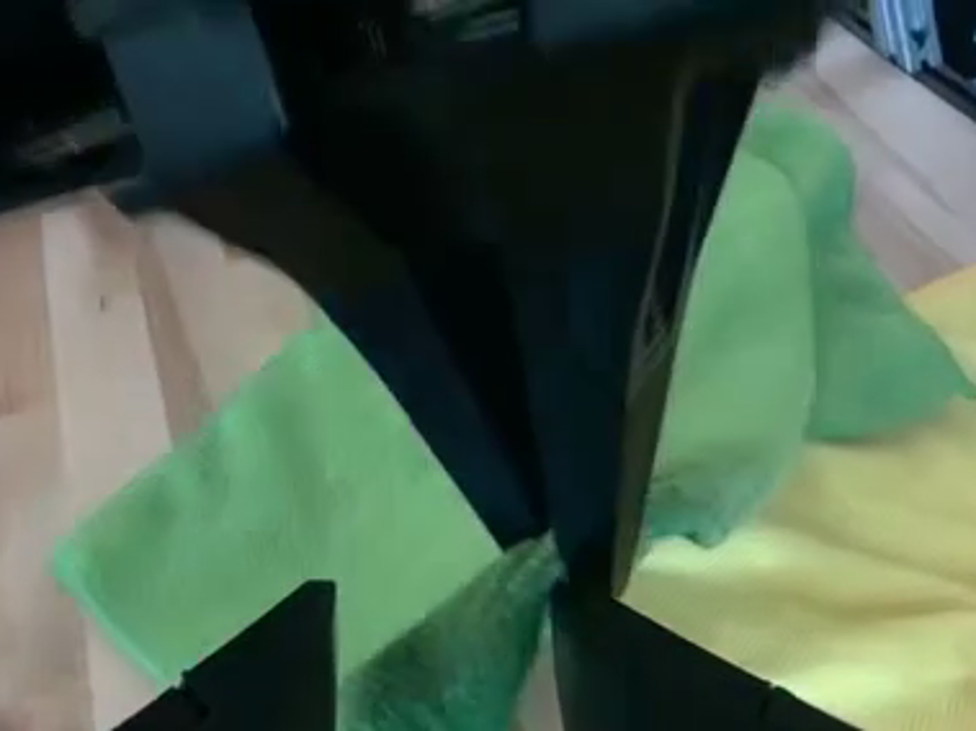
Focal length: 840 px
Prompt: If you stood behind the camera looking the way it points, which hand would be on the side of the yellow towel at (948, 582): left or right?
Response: Right

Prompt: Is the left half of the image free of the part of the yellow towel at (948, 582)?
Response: Yes

